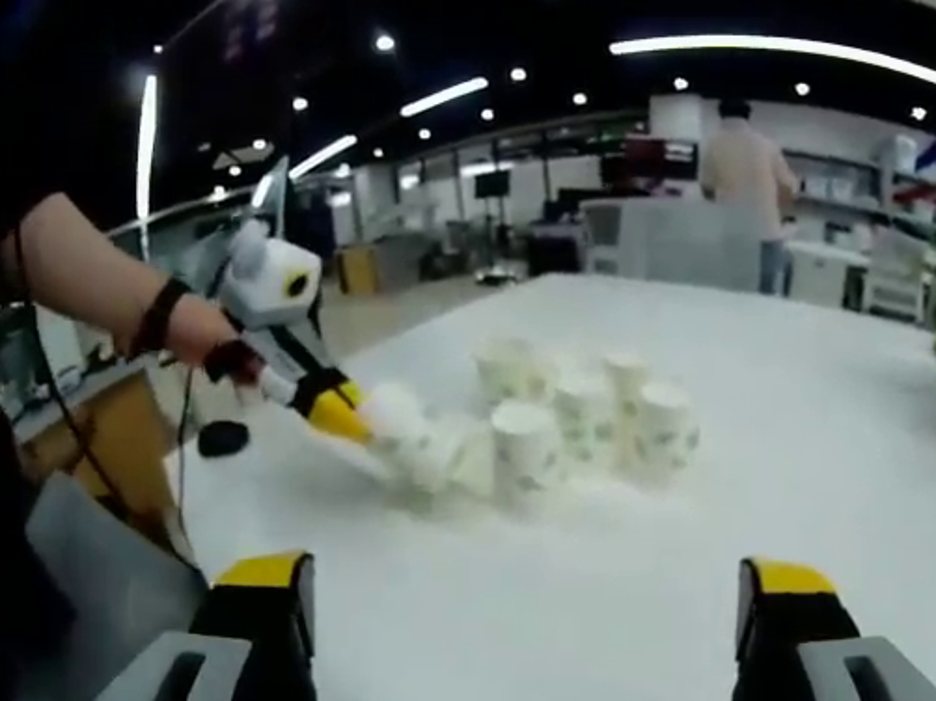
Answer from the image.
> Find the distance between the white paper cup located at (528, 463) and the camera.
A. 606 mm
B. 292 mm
B.
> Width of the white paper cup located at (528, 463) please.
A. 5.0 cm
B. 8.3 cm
A.
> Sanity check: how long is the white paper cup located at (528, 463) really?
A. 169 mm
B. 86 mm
B.
